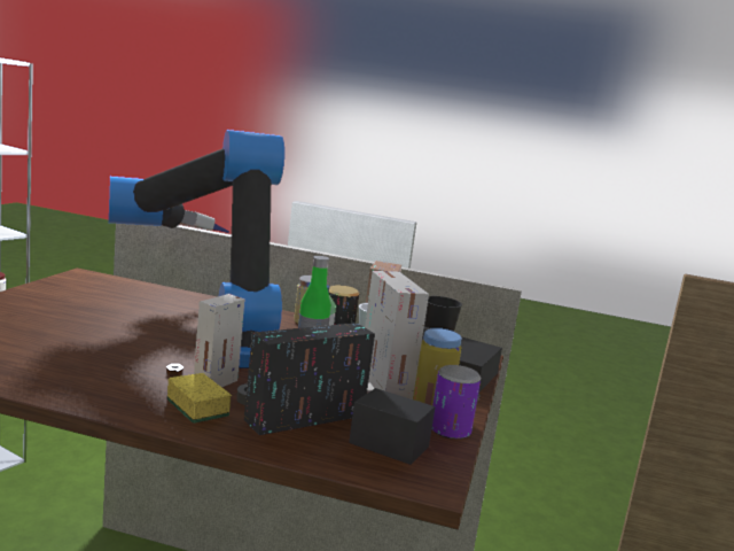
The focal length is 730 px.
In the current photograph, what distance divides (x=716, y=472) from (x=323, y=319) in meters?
1.571

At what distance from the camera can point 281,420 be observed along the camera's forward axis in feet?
3.898

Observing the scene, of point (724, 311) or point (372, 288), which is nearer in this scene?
point (372, 288)

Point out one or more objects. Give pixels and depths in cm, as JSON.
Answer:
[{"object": "box", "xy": [395, 331], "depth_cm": 130.5}, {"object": "sponge", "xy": [198, 397], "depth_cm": 118.9}, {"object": "can", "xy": [455, 401], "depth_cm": 122.0}]

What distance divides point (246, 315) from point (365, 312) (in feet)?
0.862

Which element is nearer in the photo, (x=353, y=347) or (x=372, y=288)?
(x=353, y=347)

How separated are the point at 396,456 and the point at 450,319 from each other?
54.5 cm

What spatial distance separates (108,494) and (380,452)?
148.2 cm

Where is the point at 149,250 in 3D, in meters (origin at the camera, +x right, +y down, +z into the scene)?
(-0.620, -0.070, 2.097)

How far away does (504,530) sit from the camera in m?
2.582

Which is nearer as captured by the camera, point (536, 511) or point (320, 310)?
point (320, 310)

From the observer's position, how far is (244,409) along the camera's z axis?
1.211 m

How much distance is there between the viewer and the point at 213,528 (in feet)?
7.340

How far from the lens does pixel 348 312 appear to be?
1.646 m

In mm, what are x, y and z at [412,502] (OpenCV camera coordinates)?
(65, 325, 1039)

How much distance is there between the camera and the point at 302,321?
56.22 inches

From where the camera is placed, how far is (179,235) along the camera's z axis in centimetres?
206.2

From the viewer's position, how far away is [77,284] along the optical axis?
5.973 feet
